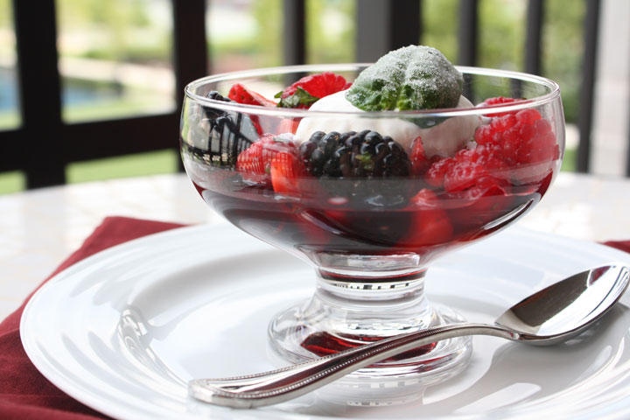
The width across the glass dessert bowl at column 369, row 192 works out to 99 millimetres.
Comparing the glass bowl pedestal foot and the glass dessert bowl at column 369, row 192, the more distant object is the glass bowl pedestal foot.
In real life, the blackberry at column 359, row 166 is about 31 millimetres long.
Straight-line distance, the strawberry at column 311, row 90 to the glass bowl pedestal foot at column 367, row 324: 76 millimetres.
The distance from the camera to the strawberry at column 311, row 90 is 376 millimetres.
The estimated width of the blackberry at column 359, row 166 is 19 millimetres.
